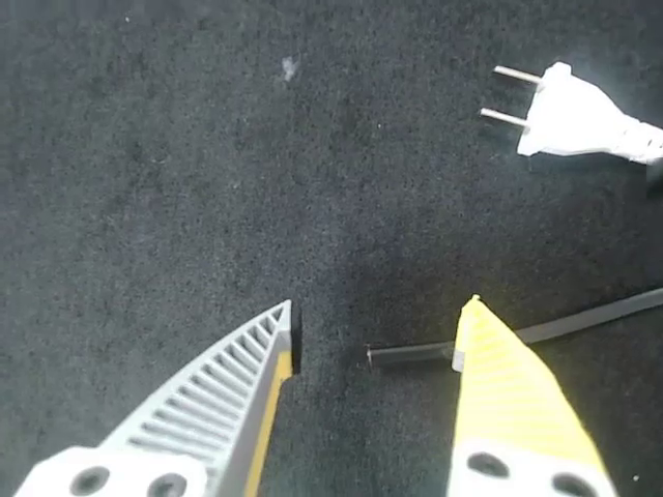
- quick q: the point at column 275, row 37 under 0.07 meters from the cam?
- no
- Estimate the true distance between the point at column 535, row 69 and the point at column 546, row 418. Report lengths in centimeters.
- 9.9 centimeters
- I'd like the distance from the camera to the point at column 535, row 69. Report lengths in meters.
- 0.137 meters
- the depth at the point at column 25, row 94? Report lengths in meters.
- 0.159 meters
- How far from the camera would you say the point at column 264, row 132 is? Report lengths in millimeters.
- 148 millimeters
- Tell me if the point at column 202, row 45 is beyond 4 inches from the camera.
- yes
